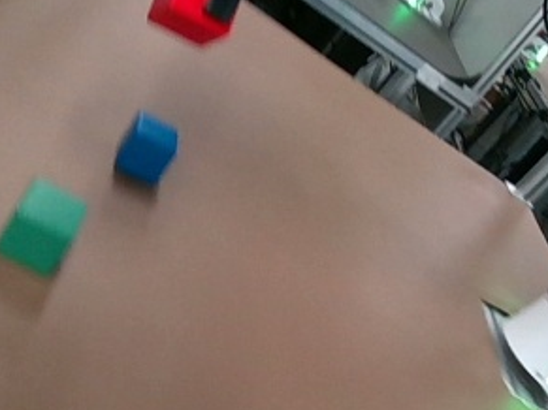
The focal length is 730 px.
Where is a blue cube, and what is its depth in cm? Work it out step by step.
Position in the image: (145, 145)
Opposite edges: (132, 181), (162, 121)
Size in pixels = √((162 - 132)² + (181 - 121)²) = 67 px
Real size ≈ 7.5 cm
Depth = focal length × real size / size in pixels = 730 × 7.5 / 67 = 81.7 cm
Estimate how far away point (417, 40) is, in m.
2.684
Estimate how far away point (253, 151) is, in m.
1.042
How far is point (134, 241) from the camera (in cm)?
71.9
